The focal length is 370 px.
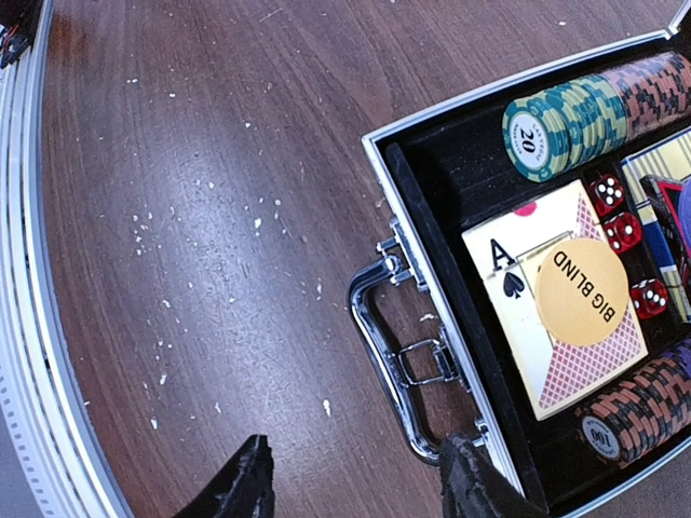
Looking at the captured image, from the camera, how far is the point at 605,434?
0.407ft

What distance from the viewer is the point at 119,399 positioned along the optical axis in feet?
0.656

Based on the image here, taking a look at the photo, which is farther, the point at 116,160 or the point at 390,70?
the point at 116,160

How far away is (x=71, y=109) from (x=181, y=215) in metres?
0.184

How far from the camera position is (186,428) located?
0.621ft

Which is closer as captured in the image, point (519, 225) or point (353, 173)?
point (519, 225)

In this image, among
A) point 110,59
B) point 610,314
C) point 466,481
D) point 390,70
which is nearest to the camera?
point 466,481

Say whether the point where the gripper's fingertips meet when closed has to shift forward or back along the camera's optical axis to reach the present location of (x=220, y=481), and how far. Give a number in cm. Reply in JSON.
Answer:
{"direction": "back", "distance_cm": 2.7}

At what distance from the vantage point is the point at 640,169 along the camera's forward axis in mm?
138

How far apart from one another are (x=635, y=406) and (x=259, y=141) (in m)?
0.234

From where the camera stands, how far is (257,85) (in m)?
0.206

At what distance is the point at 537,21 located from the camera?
0.592 ft

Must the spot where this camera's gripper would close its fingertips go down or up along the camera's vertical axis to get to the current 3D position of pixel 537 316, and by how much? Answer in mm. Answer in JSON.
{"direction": "up", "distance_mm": 29}

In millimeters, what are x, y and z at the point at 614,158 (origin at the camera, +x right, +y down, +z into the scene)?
(133, -50, 147)

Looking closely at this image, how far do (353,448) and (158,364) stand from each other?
0.415ft

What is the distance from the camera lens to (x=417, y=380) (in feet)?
0.560

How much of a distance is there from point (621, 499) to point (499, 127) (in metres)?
0.225

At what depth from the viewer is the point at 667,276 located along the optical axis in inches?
5.37

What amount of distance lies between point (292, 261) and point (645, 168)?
0.622ft

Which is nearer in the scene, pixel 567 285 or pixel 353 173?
pixel 567 285

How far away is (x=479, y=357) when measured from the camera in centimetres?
13.6

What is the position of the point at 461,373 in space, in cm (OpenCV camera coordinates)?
(4.5, 4.8, 13.9)

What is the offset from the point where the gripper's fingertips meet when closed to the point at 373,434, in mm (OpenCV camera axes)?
(9, 36, 80)

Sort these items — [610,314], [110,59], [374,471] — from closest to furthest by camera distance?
[610,314] → [374,471] → [110,59]

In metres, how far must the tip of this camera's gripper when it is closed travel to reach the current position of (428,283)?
0.074

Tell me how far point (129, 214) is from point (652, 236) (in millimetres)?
309

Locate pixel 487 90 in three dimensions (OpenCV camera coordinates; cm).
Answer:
(6.2, -7.6, 14.8)
